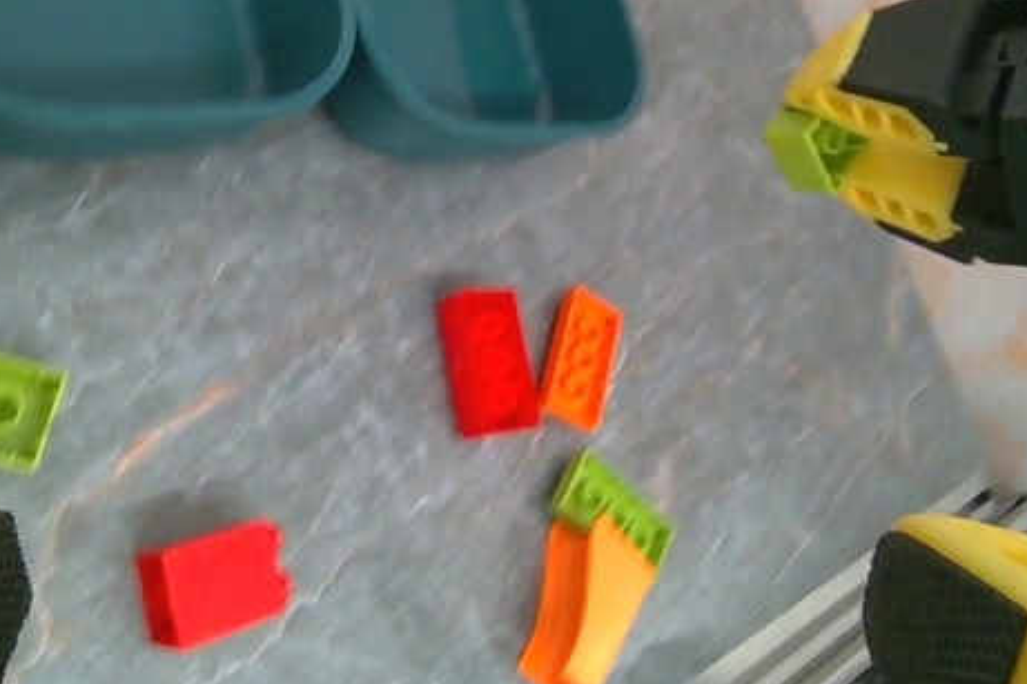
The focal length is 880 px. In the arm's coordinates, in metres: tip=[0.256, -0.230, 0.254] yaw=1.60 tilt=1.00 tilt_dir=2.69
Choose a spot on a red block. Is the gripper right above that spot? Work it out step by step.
Red block: pixel (212, 582)
Spot straight below the gripper: (21, 579)
Gap right in the picture ≈ 0.053 m
Gap up in the picture ≈ -0.002 m
Picture right, in the arm's axes = (cos(yaw), sin(yaw)) = (cos(1.60), sin(1.60)) = (-0.029, 1.000)
Picture up, in the arm's axes = (-sin(yaw), cos(yaw)) = (-1.000, -0.029)
Move = gap right × picture right + gap up × picture up = 0.053 × (-0.029, 1.000) + (-0.002) × (-1.000, -0.029) = (0.000, 0.053) m
Target = tip + move = (0.256, -0.230) + (0.000, 0.053) = (0.256, -0.177) m
Length of the move = √(0.000² + 0.053²) = 0.053 m
Lined up (within 0.02 m)? 0.053 ≥ 0.02, so no
